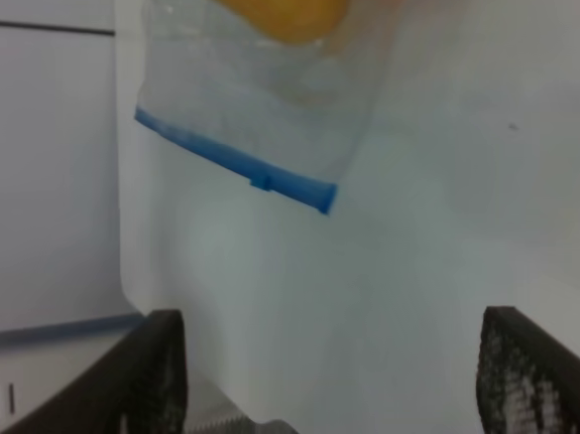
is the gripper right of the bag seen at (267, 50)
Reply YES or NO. YES
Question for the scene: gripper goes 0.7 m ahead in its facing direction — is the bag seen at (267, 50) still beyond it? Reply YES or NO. NO
